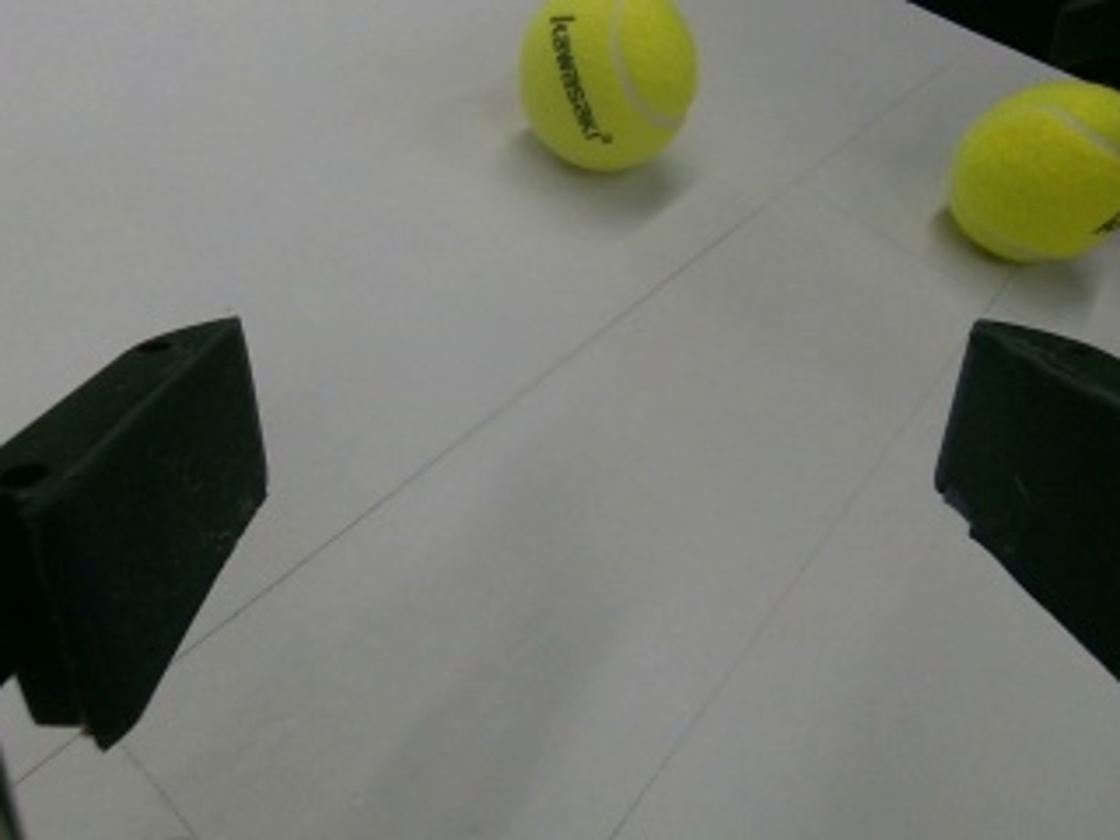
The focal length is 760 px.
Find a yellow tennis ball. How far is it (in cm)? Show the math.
Position in the image: (607, 47)
Edges: (523, 85), (694, 85)
Span in pixels = 694 − 523 = 171 px
True span ≈ 6.1 cm
Distance = focal length × true span ÷ span in pixels = 760 × 6.1 ÷ 171 = 27.1 cm
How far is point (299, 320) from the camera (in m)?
0.22
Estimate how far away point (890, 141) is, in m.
0.36
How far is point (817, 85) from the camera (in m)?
0.38
